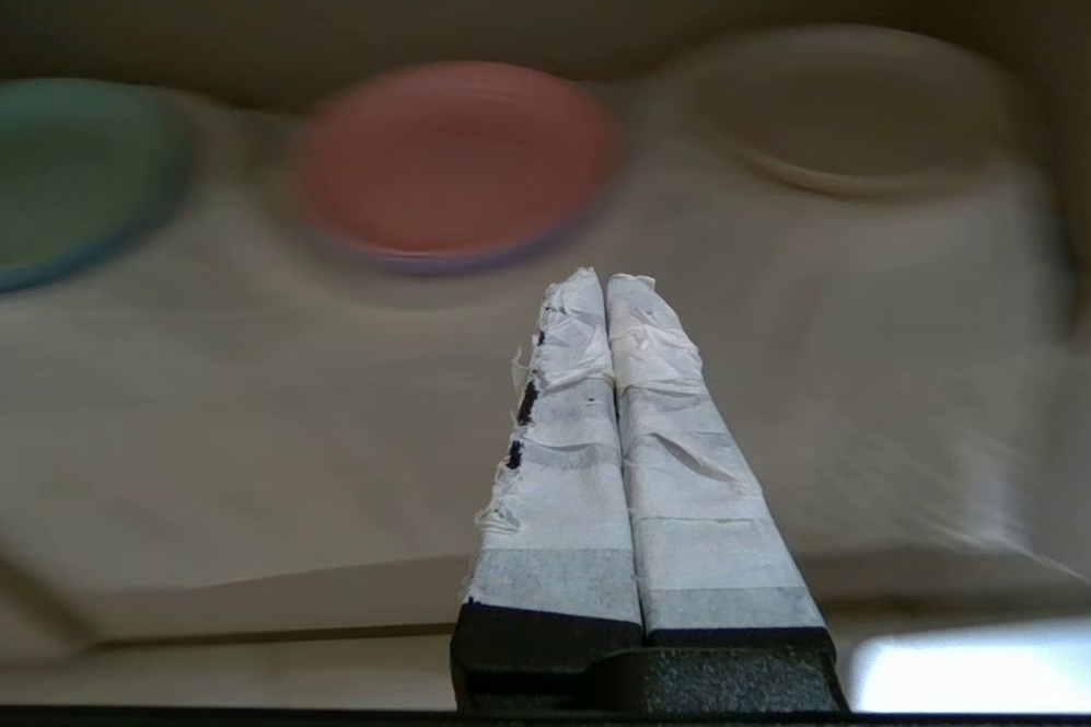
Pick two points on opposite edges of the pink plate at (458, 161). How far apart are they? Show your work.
Real span: about 19.5 cm
Edges: (298, 161), (612, 161)
Span in pixels = 612 - 298 = 314 px
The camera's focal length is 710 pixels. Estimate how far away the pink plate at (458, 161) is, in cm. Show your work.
Depth = focal length * real span / span in pixels = 710 * 19.5 / 314 = 44.1 cm
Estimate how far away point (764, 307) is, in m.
0.42
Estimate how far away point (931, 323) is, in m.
0.43
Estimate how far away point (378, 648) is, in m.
0.72
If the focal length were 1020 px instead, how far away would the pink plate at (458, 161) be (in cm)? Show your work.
Depth = focal length * real span / span in pixels = 1020 * 19.5 / 314 = 63.3 cm
